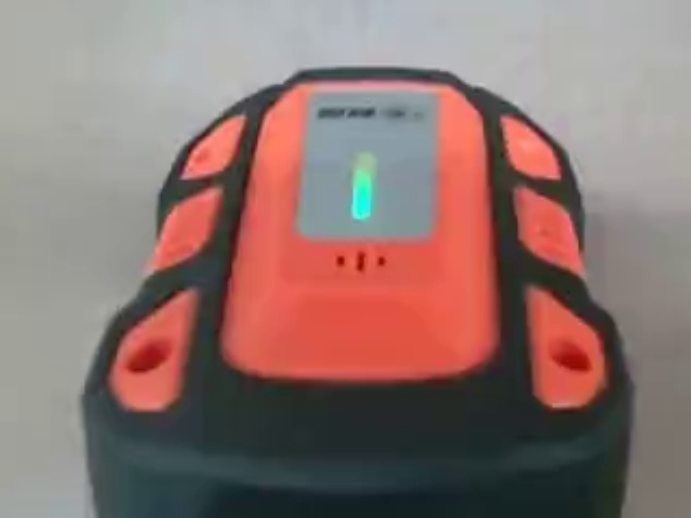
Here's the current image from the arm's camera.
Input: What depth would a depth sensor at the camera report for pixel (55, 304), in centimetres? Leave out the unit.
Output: 24.6
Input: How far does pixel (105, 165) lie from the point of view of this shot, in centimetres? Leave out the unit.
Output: 23.8
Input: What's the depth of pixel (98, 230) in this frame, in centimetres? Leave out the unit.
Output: 24.1
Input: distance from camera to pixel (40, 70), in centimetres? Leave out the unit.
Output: 23.6
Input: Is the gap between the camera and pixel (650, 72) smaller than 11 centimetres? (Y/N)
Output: N.
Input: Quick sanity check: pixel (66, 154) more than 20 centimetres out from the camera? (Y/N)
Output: Y.
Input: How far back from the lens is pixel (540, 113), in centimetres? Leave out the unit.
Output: 22.2
